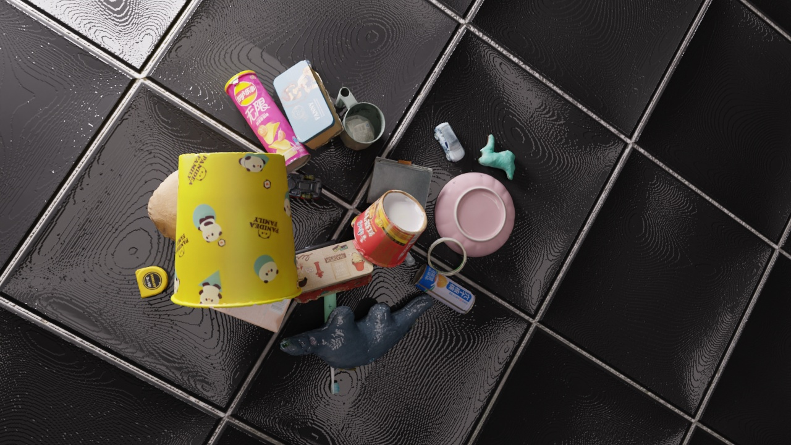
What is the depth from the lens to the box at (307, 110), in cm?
114.0
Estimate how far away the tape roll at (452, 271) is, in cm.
124.8
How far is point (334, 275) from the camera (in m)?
1.133
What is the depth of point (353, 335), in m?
1.107
